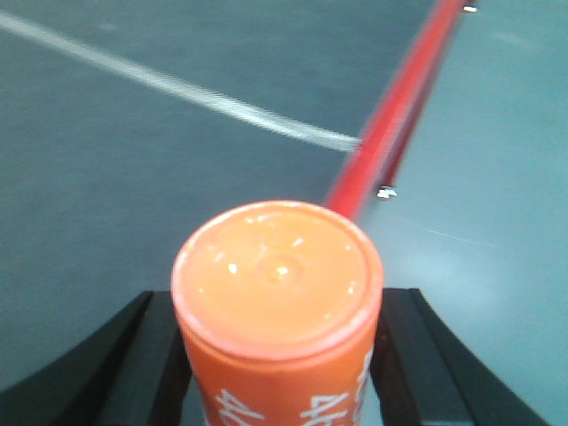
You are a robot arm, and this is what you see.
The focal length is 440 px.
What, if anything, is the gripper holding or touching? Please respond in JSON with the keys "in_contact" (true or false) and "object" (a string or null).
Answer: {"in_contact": true, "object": "orange can"}
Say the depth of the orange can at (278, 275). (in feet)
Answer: 0.3 feet
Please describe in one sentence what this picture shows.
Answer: The picture shows an orange can with white lettering between two black gripper fingers, above a dark surface with a white line and a red bar running alongside a smooth grey-green area.
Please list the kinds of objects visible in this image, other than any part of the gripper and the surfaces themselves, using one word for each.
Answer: Can, bar
